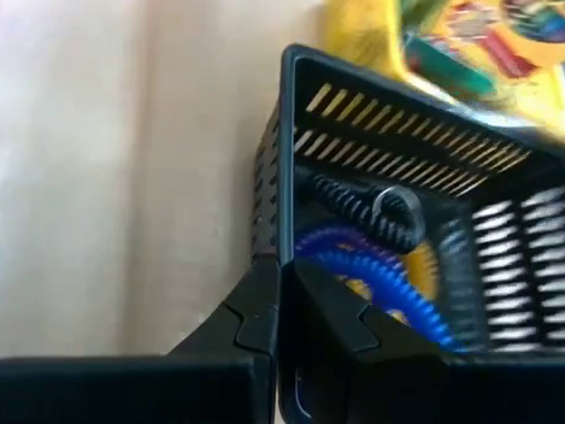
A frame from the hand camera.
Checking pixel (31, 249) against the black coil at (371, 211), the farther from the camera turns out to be the black coil at (371, 211).
